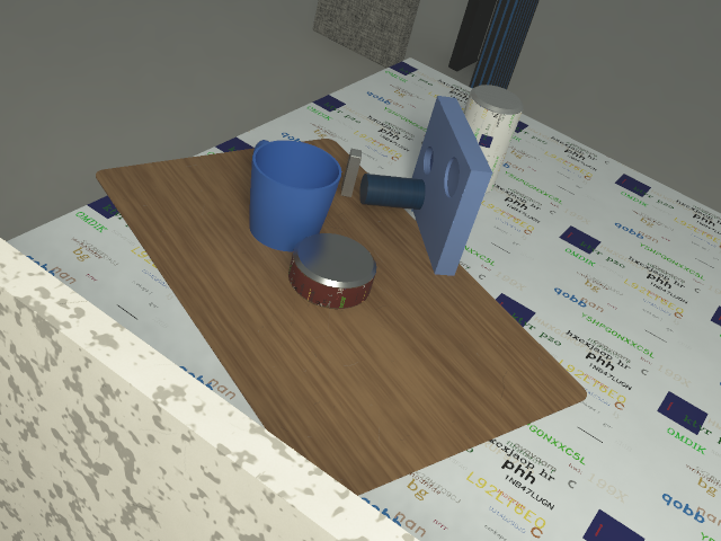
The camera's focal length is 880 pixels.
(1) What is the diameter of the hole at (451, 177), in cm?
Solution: 4.3cm
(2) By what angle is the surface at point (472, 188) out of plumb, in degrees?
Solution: 0 deg
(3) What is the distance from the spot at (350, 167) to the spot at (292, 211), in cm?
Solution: 14.7cm
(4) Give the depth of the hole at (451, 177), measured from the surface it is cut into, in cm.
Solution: 0.3cm
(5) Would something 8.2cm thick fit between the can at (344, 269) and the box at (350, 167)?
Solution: yep
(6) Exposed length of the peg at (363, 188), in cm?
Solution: 6.7cm
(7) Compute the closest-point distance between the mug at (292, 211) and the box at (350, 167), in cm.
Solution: 6.3cm
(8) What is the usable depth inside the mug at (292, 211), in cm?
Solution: 7.6cm
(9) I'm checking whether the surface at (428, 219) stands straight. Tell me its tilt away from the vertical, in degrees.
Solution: 0 deg
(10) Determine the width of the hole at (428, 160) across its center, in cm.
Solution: 3.3cm
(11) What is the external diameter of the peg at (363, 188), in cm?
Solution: 3.5cm
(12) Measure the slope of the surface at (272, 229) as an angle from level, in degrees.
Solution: 83 deg
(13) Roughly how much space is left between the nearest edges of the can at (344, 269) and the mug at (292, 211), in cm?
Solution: 1.0cm
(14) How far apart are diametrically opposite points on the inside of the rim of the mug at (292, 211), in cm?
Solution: 8.7cm
